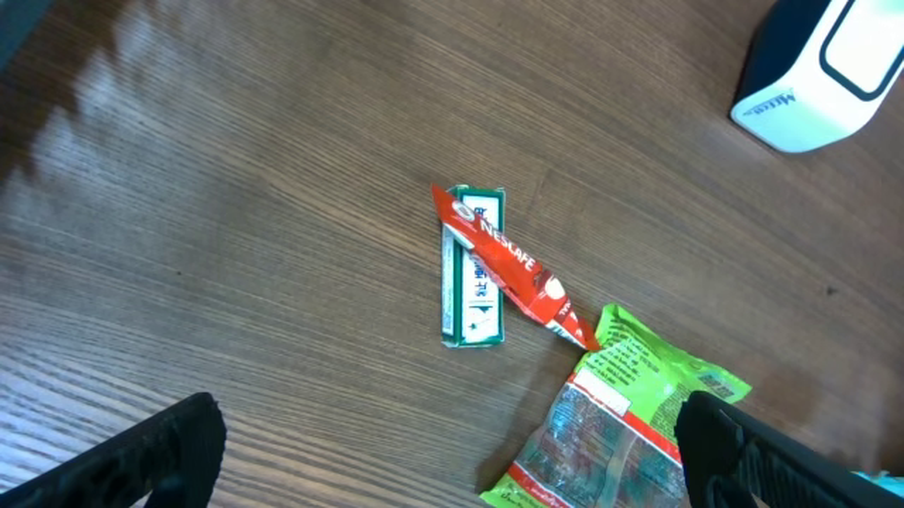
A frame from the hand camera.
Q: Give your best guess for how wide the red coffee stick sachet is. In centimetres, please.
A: 2.8cm
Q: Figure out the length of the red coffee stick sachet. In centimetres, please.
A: 15.3cm
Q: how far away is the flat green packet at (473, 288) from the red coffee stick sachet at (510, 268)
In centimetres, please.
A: 2.6cm
